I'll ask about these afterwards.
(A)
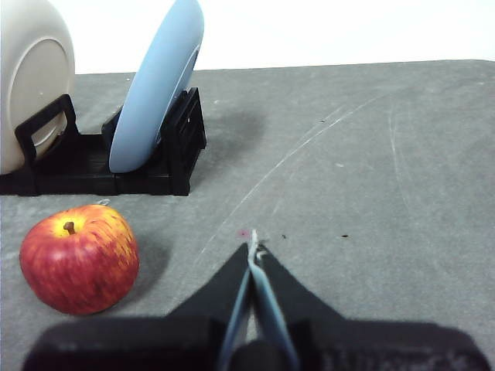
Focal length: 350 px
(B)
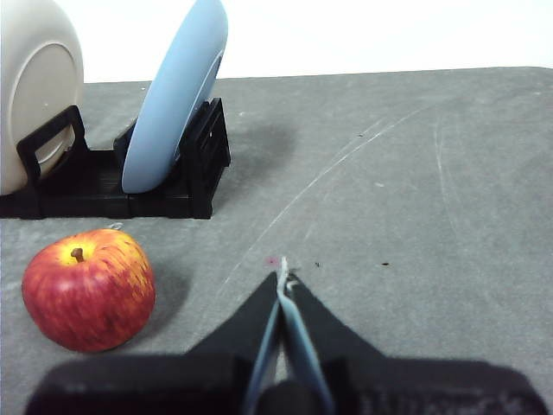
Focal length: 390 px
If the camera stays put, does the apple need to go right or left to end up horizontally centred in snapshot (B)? Right.
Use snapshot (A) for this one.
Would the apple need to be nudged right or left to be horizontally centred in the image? Right.
